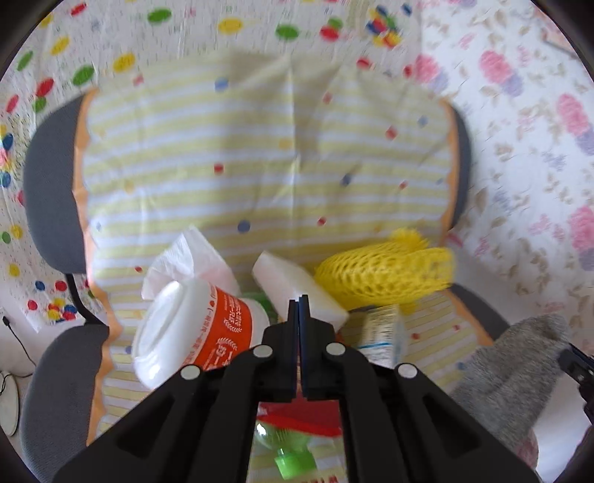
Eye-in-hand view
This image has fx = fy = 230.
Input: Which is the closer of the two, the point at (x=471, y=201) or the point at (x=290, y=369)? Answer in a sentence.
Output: Of the point at (x=471, y=201) and the point at (x=290, y=369), nearest the camera position is the point at (x=290, y=369).
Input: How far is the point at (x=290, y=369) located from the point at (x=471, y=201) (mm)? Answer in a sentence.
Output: The segment joining the point at (x=290, y=369) and the point at (x=471, y=201) has a length of 704 millimeters.
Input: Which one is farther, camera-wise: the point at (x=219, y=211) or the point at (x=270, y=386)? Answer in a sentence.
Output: Comparing how far the point at (x=219, y=211) and the point at (x=270, y=386) are from the camera, the farther is the point at (x=219, y=211).
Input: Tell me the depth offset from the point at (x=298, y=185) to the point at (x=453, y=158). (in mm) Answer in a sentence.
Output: The front-to-back separation from the point at (x=298, y=185) back to the point at (x=453, y=158) is 54 millimeters.
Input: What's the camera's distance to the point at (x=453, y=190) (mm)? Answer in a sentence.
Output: In camera coordinates, the point at (x=453, y=190) has a depth of 323 millimeters.
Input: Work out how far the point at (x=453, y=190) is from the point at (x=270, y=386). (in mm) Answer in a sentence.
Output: Taking depth into account, the point at (x=453, y=190) and the point at (x=270, y=386) are 410 millimeters apart.
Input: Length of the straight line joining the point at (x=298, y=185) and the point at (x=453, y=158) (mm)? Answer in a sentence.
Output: The direct distance between the point at (x=298, y=185) and the point at (x=453, y=158) works out to 285 millimeters.
